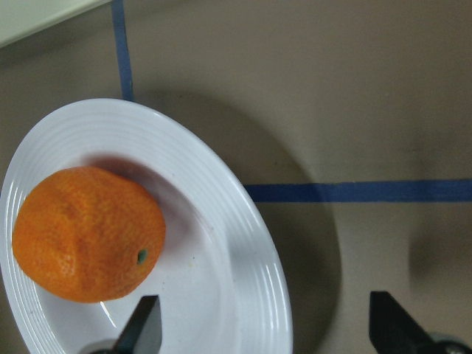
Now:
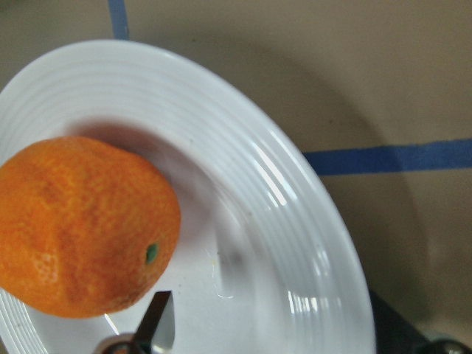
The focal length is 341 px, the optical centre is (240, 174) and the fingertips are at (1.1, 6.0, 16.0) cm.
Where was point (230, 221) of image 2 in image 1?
[203, 234]
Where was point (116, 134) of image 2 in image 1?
[119, 165]
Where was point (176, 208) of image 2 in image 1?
[161, 223]
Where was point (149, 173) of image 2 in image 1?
[142, 197]
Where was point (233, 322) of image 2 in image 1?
[203, 313]
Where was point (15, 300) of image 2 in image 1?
[33, 290]
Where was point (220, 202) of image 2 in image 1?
[196, 220]
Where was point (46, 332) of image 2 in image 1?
[53, 318]
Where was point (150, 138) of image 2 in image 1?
[145, 169]
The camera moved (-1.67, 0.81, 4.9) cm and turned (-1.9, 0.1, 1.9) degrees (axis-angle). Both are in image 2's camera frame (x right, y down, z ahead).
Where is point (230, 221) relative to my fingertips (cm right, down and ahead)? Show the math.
In image 1: (203, 234)
Lens distortion: small
Without the rotation = (203, 234) rotated by (1.9, -0.1, -1.9) degrees = (204, 224)
Parallax in x = 204 - 230 = -26 px
Pixels from centre = 204 - 240 = -36 px
Depth = (focal length × move right - pixels from centre × move ahead) / parallax = (341 × (-1.67) - (-36) × 4.9) / (-26) = (-569.47 - (-176.4)) / (-26) = -393.07 / (-26) = 15.1 cm
Right of the camera = (x - centre x) × depth / focal length = (230 - 240) × 15.1 / 341 = -0.4 cm
Down from the camera = (y - centre y) × depth / focal length = (221 - 174) × 15.1 / 341 = 2.1 cm
Offset = (right, down, depth) - fingertips = (-0.4, 2.1, 15.1) - (1.1, 6.0, 16.0) = (-1.5, -3.9, -0.9) cm
Is that point where the fingertips would close? no
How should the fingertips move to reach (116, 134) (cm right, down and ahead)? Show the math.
In image 1: (119, 165)
Lens distortion: small
Without the rotation = (119, 165) rotated by (1.9, -0.1, -1.9) degrees = (118, 158)
Parallax in y = 158 - 134 = 24 px
Pixels from centre = 158 - 174 = -16 px
Depth = (focal length × move down - pixels from centre × move ahead) / parallax = (341 × 0.81 - (-16) × 4.9) / 24 = (276.21 - (-78.4)) / 24 = 354.61 / 24 = 14.8 cm
Right of the camera = (x - centre x) × depth / focal length = (116 - 240) × 14.8 / 341 = -5.4 cm
Down from the camera = (y - centre y) × depth / focal length = (134 - 174) × 14.8 / 341 = -1.7 cm
Offset = (right, down, depth) - fingertips = (-5.4, -1.7, 14.8) - (1.1, 6.0, 16.0) = (-6.5, -7.7, -1.2) cm
Is that point where the fingertips would close? no
